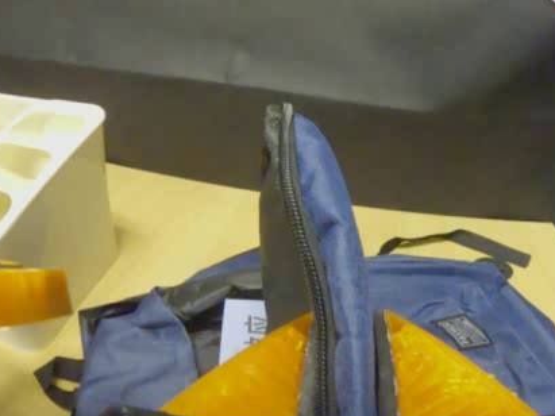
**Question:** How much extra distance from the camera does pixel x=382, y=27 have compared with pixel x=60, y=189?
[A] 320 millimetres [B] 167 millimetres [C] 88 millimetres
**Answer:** [B]

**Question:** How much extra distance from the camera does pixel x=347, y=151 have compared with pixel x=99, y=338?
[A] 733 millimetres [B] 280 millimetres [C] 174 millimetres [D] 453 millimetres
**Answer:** [B]

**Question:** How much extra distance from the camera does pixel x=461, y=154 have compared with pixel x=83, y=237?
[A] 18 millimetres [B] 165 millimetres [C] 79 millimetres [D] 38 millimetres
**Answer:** [B]

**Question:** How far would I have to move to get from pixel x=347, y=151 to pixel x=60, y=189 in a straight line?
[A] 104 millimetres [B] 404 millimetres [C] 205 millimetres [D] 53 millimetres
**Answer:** [B]

